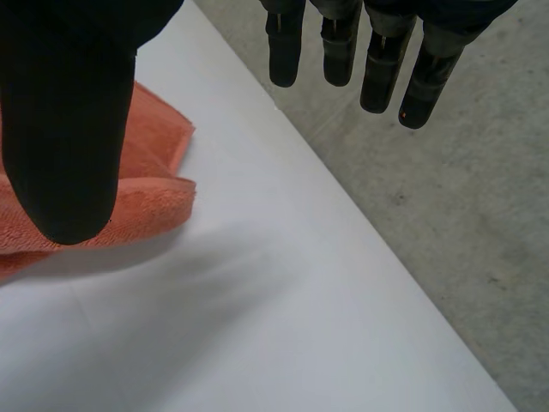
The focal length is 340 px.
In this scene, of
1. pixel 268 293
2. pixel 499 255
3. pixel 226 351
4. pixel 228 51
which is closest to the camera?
pixel 226 351

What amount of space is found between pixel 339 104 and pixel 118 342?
586 mm

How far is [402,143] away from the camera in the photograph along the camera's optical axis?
61.5 centimetres

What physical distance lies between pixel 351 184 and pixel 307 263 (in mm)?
309

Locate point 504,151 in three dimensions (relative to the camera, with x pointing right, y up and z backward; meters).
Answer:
(0.370, 0.082, -0.531)

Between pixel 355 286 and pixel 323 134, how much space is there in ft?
1.144

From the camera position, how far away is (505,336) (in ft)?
1.838

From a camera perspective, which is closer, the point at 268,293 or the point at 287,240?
the point at 268,293

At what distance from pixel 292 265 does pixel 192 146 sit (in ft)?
0.629

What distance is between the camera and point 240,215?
389mm

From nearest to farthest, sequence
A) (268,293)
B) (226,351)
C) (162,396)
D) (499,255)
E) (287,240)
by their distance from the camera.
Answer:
(162,396) → (226,351) → (268,293) → (287,240) → (499,255)

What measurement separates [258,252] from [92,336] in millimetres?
186

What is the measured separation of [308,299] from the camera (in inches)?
14.54

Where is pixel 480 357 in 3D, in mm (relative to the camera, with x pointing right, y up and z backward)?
(365, -269, -583)

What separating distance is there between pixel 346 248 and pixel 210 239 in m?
0.258

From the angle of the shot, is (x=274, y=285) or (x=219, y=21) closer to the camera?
(x=274, y=285)

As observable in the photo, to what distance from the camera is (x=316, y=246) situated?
1.500ft

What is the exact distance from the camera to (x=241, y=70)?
744 millimetres

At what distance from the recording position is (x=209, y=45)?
724mm

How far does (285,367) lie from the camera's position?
0.954 feet

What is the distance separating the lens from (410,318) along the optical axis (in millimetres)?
509

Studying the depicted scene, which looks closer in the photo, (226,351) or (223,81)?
(226,351)

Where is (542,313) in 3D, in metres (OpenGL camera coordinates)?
(0.429, -0.175, -0.529)
